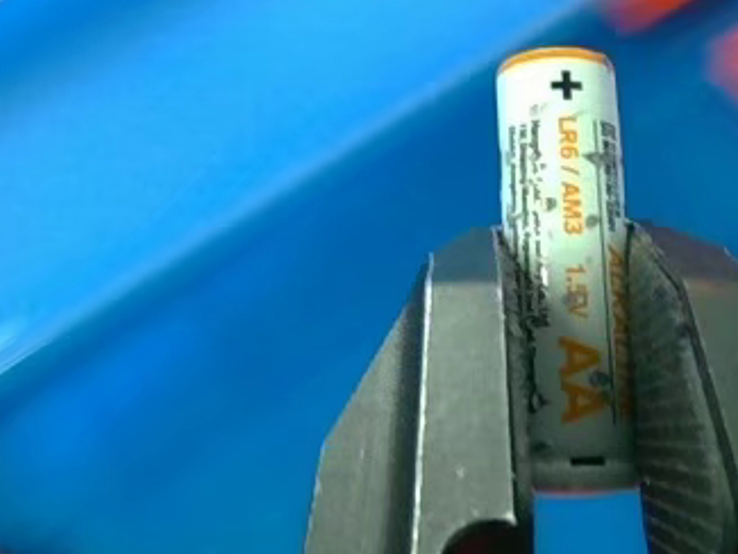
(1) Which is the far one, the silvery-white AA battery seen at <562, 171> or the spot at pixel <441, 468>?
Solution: silvery-white AA battery seen at <562, 171>
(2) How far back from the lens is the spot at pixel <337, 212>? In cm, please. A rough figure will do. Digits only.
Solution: 16
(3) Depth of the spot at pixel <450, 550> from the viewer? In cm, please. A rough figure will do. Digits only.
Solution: 6
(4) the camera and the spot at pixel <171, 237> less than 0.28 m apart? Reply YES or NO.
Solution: YES
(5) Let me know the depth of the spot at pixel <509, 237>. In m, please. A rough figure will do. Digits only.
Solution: 0.10
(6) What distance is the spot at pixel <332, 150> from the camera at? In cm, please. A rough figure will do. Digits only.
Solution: 17
